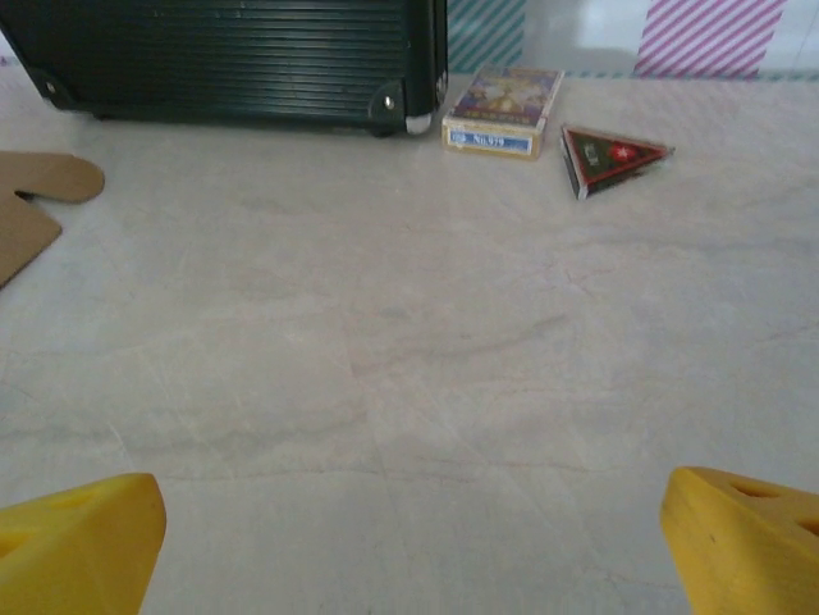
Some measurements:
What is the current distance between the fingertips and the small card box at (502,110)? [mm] 277
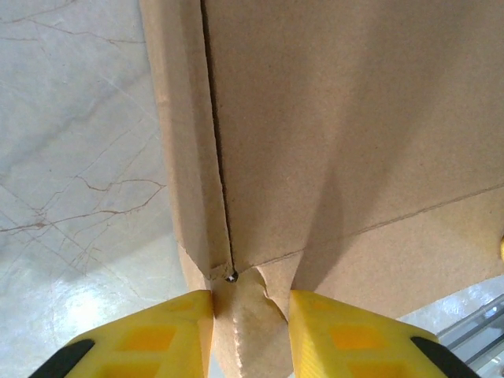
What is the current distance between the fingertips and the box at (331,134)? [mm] 55
